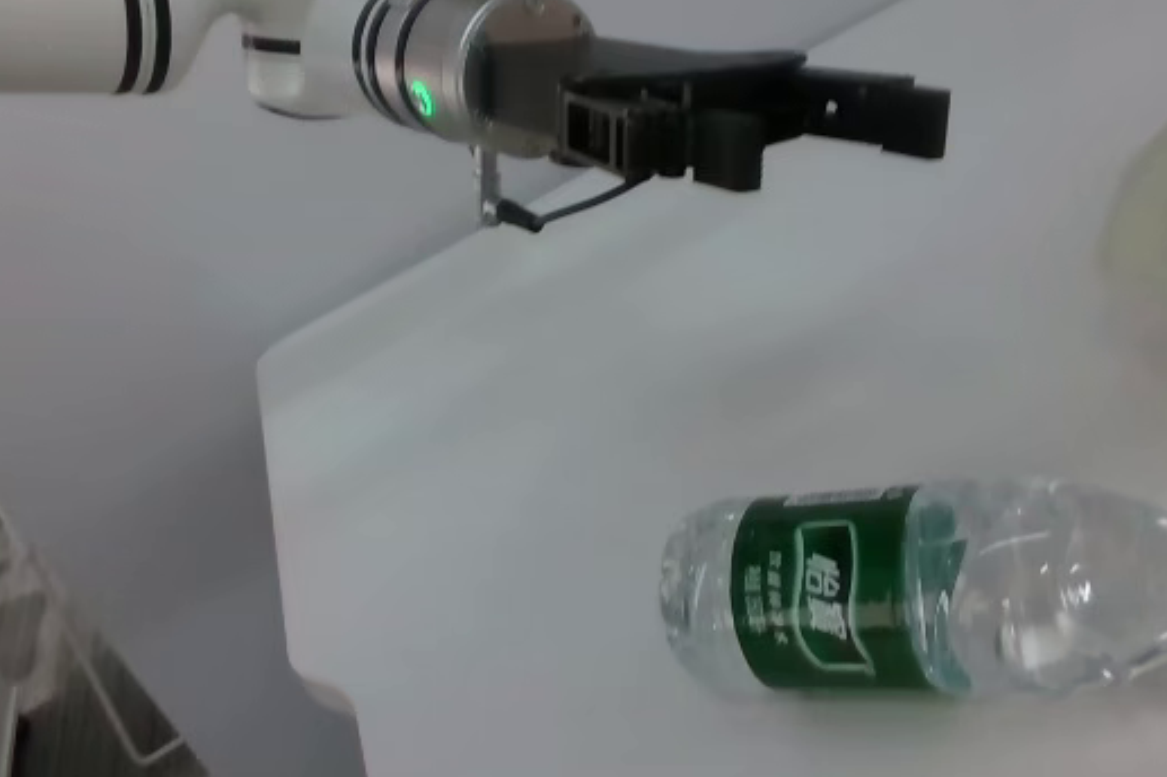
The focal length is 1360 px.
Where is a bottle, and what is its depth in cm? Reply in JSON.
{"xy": [1025, 586], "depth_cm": 37.3}
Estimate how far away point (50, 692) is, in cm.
212.3
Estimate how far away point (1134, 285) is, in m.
0.48
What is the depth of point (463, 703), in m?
0.51
